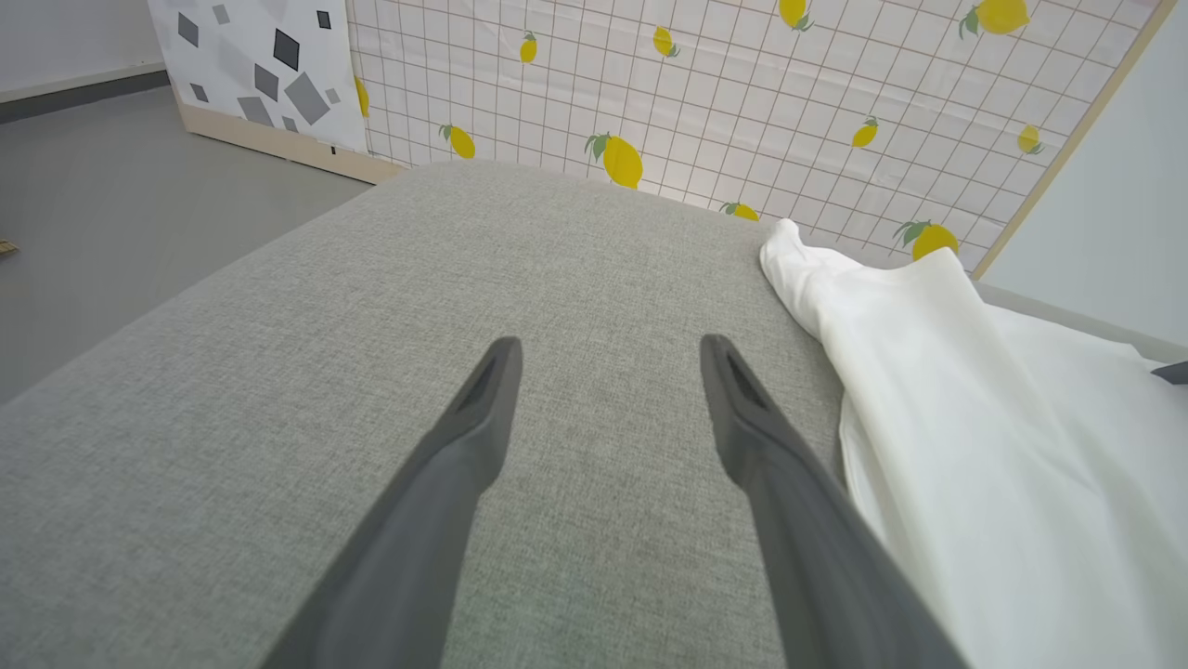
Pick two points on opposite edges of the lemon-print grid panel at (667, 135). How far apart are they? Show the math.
Physical size ≈ 128.6 cm
Edges: (367, 135), (1071, 135)
Size in pixels = 1071 - 367 = 704 px
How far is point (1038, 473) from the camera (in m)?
0.195
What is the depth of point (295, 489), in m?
0.161
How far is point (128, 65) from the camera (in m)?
1.287
